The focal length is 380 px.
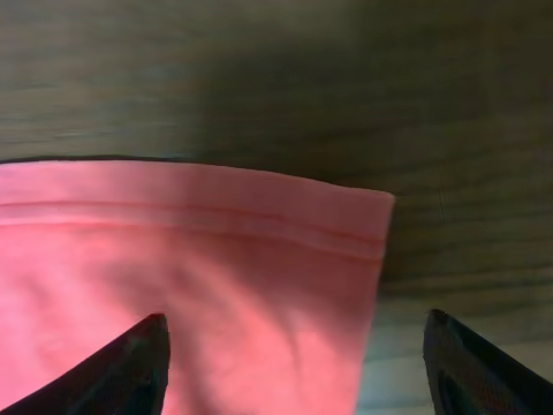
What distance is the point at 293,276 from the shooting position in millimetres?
111

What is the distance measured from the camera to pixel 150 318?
0.291ft

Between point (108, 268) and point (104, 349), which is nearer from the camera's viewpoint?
point (104, 349)

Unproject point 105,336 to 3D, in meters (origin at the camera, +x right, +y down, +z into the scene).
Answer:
(-0.052, 0.039, 0.117)

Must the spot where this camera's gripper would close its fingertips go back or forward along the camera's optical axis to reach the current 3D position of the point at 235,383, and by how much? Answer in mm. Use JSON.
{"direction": "forward", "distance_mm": 21}

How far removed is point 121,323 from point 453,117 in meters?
0.12

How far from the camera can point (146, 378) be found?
83mm

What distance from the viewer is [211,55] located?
10.4 centimetres

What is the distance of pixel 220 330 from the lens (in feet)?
0.37

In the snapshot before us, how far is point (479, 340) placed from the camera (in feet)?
0.24

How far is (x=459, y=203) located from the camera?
105 millimetres

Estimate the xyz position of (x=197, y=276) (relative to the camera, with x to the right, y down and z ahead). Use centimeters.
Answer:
(-2.3, 2.0, 11.2)

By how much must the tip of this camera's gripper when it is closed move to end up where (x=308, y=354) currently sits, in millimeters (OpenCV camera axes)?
(5, 10, 18)

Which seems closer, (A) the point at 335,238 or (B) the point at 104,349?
(B) the point at 104,349

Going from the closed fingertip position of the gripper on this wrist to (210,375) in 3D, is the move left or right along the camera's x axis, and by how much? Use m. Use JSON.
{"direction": "left", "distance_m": 0.025}

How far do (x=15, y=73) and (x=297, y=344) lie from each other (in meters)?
0.11

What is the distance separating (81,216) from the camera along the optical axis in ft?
0.37

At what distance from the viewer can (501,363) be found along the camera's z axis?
0.06 m

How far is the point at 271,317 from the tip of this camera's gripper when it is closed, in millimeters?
19

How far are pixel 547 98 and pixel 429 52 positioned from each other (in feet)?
0.12

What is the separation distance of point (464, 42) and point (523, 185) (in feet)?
0.14

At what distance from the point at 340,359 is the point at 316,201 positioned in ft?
0.16

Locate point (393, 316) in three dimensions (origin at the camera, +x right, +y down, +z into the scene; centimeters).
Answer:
(3.5, 3.3, 11.0)

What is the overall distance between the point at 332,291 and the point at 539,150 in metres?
0.07

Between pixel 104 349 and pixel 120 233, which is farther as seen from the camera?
pixel 120 233
